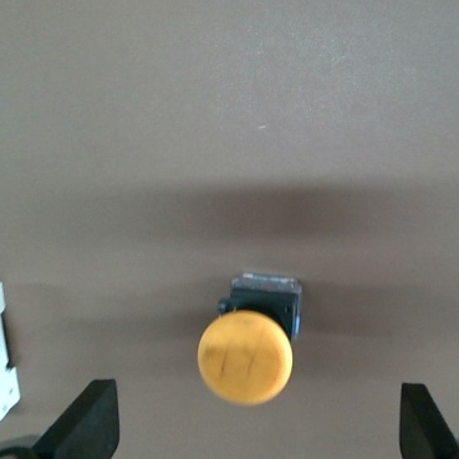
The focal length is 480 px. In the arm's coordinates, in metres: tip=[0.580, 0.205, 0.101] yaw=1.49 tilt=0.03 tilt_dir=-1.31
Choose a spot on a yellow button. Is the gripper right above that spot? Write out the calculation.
Yellow button: at (244, 348)
Where the gripper would land: (270, 358)
Error right in the image ≈ -0.010 m
Error up in the image ≈ 0.003 m
Image right, in the arm's axes = (cos(yaw), sin(yaw)) = (cos(1.49), sin(1.49)) = (0.081, 0.997)
Image up, in the arm's axes = (-sin(yaw), cos(yaw)) = (-0.997, 0.081)
Move = error right × image right + error up × image up = -0.010 × (0.081, 0.997) + 0.003 × (-0.997, 0.081) = (-0.004, -0.010) m
New position = tip + move = (0.580, 0.205) + (-0.004, -0.010) = (0.576, 0.195) m
Distance to move = √((-0.004)² + (-0.010)²) = 0.011 m
Lined up (within 0.02 m)? 0.011 < 0.02, so yes
